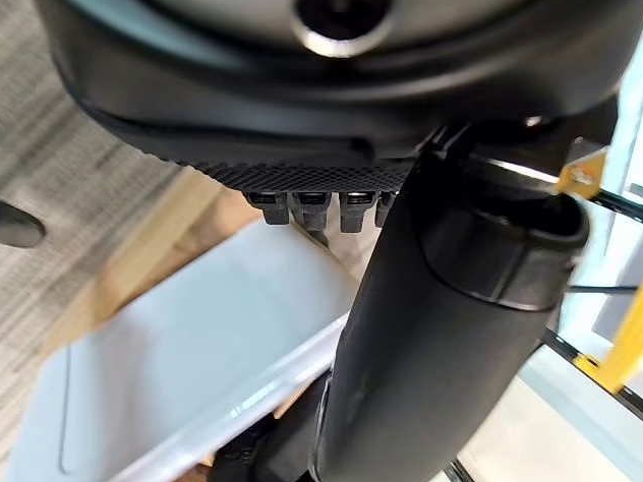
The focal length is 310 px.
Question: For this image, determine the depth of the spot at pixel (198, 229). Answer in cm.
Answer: ~48.0 centimetres

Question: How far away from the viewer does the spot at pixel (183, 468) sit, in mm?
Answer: ~260 millimetres

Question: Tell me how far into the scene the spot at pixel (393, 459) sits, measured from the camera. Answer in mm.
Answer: ~79 millimetres

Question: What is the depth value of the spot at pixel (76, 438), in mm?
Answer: ~314 millimetres

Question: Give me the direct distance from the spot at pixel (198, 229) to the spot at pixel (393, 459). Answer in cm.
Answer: ~45.7 centimetres

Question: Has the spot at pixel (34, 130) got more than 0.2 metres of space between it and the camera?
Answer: Yes

